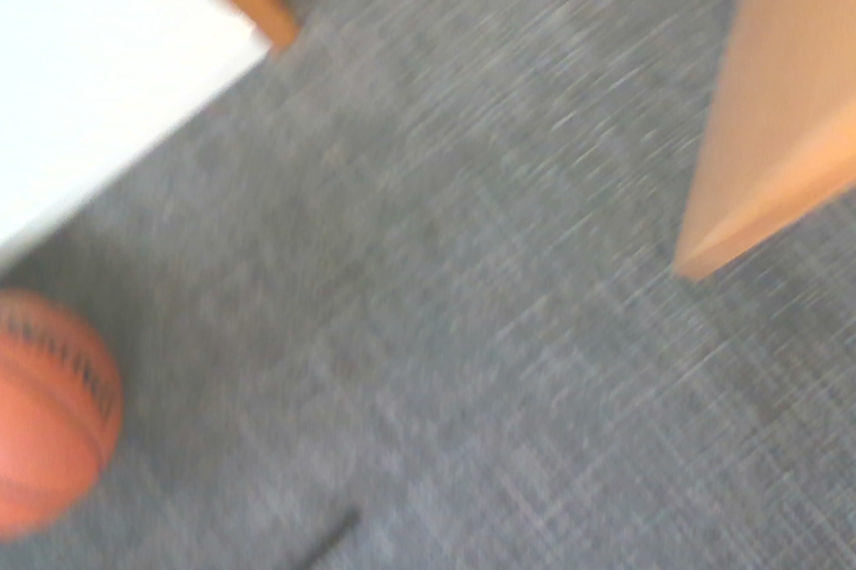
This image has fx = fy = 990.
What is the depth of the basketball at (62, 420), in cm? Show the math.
Physical size ≈ 20.8 cm
Opposite edges: (62, 307), (62, 512)
Size in the image = 512 - 307 = 205 px
Depth = focal length × physical size / size in the image = 990 × 20.8 / 205 = 100.4 cm
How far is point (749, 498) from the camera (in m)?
1.071
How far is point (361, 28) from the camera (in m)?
1.145
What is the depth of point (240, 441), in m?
1.108
